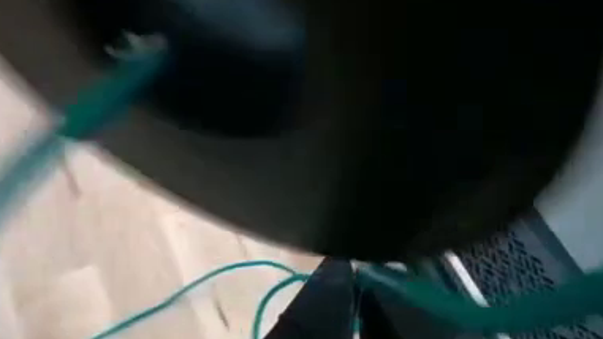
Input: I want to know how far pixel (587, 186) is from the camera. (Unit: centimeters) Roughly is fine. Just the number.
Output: 154
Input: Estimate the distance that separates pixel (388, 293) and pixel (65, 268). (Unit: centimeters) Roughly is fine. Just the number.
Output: 25
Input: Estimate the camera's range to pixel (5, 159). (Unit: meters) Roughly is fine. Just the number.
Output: 0.31
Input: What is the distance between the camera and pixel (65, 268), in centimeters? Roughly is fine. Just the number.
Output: 29
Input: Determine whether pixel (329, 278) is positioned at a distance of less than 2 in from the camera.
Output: Nope
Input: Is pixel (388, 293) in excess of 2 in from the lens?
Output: Yep
